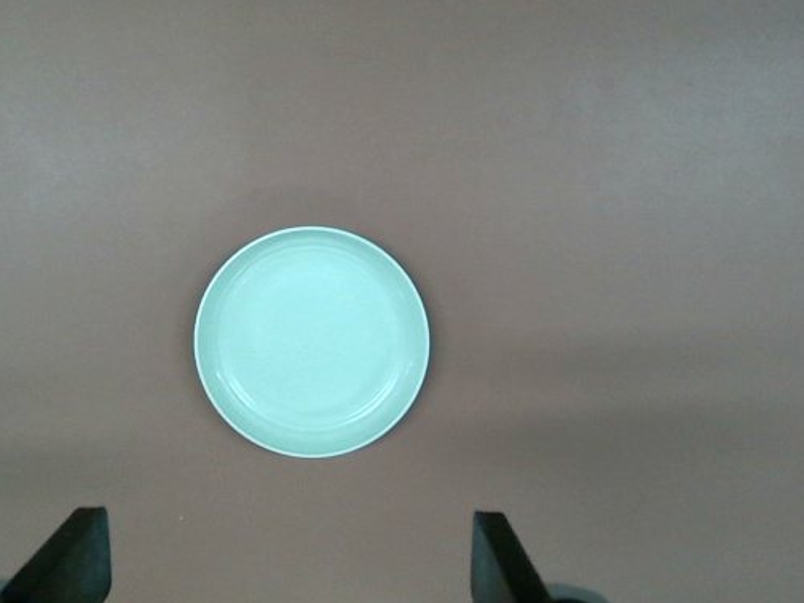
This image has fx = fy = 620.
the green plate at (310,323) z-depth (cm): 54.0
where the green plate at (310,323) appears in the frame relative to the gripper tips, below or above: above
